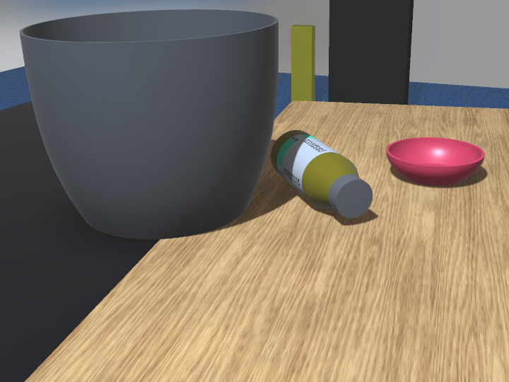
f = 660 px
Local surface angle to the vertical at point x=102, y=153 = 8°
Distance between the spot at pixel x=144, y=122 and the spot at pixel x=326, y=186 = 14.8cm
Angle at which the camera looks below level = 21°
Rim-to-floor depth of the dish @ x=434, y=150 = 2.1cm
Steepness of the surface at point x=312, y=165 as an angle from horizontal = 44°
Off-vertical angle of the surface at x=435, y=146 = 25°
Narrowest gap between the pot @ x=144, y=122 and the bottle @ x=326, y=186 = 1.9cm
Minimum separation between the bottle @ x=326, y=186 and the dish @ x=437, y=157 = 5.1cm
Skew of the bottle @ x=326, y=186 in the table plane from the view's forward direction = 19°
